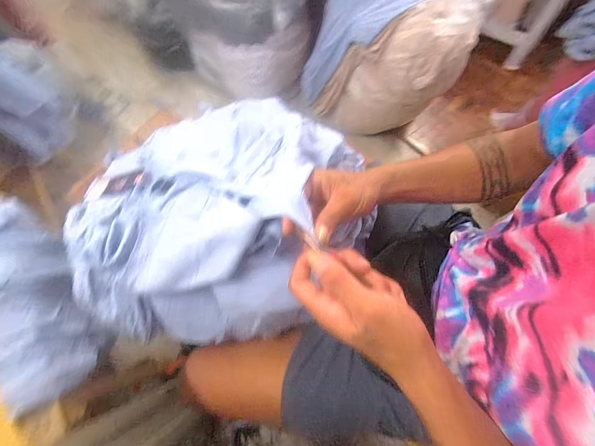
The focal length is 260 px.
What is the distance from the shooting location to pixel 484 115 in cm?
140.0

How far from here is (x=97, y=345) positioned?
0.528 metres

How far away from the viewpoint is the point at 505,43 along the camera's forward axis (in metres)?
1.344

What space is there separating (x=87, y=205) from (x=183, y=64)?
3.944ft

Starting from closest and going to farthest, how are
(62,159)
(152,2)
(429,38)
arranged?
(429,38), (152,2), (62,159)

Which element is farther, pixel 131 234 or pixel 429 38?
pixel 429 38

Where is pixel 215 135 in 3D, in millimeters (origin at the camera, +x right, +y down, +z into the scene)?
(-130, -138, 411)

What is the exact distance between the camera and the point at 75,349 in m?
0.501

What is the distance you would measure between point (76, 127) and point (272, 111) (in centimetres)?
112.8

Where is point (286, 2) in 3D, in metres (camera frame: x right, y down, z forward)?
(-0.041, -0.822, 0.973)

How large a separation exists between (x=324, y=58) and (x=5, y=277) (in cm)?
106.1

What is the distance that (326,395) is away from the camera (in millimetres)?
385

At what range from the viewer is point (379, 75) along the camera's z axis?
34.90 inches

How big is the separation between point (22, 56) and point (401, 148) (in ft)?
5.206

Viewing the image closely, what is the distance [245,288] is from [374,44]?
871mm

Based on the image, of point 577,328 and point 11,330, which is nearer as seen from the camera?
point 577,328

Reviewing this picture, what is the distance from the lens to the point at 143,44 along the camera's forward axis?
126.6 cm

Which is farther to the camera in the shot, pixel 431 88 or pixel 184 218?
pixel 431 88

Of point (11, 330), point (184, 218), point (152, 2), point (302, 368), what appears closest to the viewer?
point (184, 218)

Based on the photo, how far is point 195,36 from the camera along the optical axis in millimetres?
1060

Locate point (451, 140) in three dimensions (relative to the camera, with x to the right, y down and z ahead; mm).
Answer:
(741, -397, 1263)

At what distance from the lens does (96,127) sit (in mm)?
1154

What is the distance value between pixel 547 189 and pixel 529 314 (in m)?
0.129
